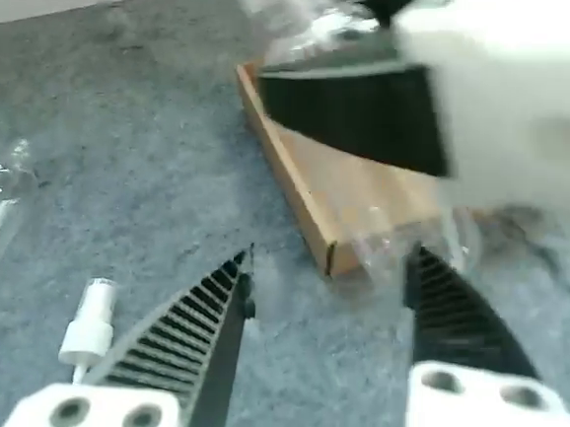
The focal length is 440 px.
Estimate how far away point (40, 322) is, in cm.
24.3
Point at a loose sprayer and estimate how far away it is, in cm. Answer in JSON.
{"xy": [86, 327], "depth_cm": 22.1}
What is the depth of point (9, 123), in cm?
33.2
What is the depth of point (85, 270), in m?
0.260
